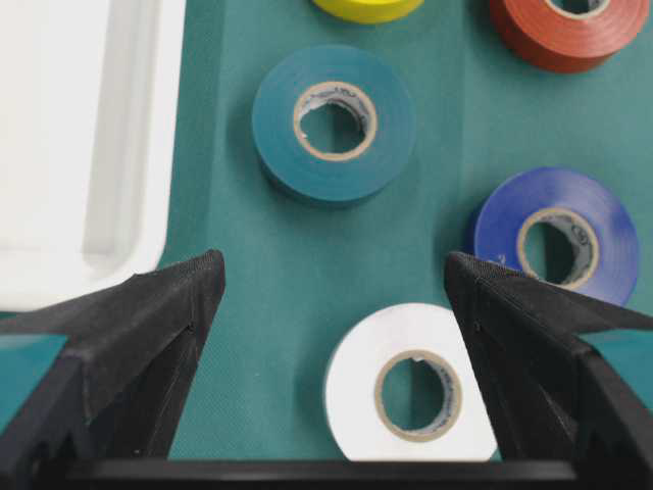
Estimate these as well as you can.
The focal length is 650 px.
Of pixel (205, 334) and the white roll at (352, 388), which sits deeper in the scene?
The white roll at (352, 388)
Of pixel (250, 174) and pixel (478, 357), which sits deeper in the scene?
Pixel (250, 174)
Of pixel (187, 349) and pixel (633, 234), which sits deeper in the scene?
Pixel (633, 234)
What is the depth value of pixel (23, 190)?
28.4 cm
